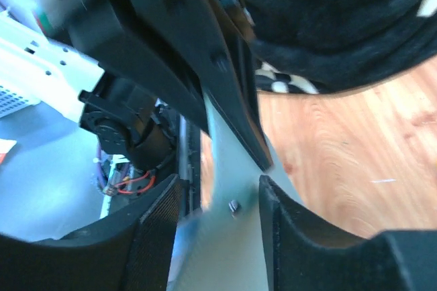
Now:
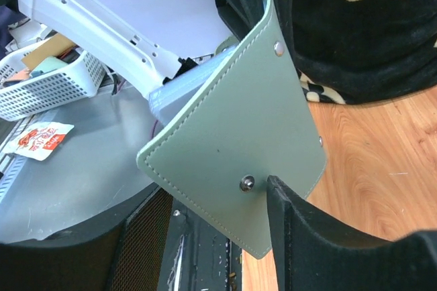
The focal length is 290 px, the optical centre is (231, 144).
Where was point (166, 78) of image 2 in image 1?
[83, 92]
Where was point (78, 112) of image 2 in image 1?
[22, 123]
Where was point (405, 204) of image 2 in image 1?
[393, 221]
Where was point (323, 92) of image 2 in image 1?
[291, 82]
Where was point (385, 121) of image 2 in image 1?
[365, 113]
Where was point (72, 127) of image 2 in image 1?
[14, 143]
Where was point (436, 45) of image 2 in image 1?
[420, 13]
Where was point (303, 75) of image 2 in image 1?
[264, 63]
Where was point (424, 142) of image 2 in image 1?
[411, 137]
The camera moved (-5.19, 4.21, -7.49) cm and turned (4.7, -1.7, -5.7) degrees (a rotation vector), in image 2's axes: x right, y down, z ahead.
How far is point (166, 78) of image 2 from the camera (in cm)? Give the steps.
Same point in image 1: (83, 92)
Lens distortion: small
With the camera's turn undone = (83, 92) rotated by (-4.7, 1.7, 5.7) degrees = (100, 103)
Parallax in x = 100 - 166 = -66 px
Pixels from centre = 100 - 231 = -131 px
Depth = (focal length * move right - pixels from centre * move ahead) / parallax = (290 * (-5.19) - (-131) * (-7.49)) / (-66) = (-1505.1 - 981.19) / (-66) = -2486.29 / (-66) = 37.7 cm
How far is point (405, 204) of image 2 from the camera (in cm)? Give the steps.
Same point in image 1: (393, 221)
Lens distortion: small
With the camera's turn undone = (393, 221) rotated by (-4.7, 1.7, 5.7) degrees = (399, 266)
Parallax in y = 266 - 204 = 62 px
Pixels from centre = 266 - 144 = 122 px
Depth = (focal length * move down - pixels from centre * move ahead) / parallax = (290 * 4.21 - 122 * (-7.49)) / 62 = (1220.9 - (-913.78)) / 62 = 2134.68 / 62 = 34.4 cm
